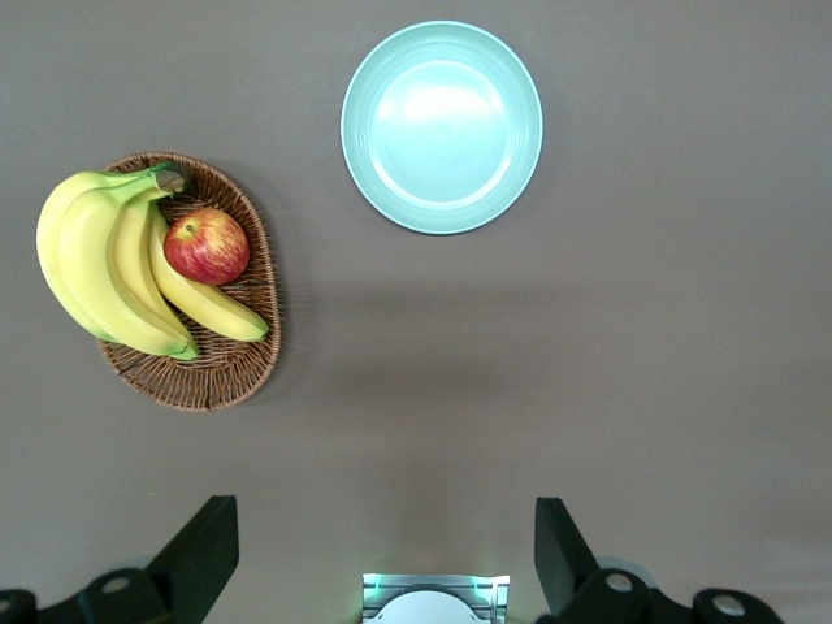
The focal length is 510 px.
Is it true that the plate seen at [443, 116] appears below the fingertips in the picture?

no

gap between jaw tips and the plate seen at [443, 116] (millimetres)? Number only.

436

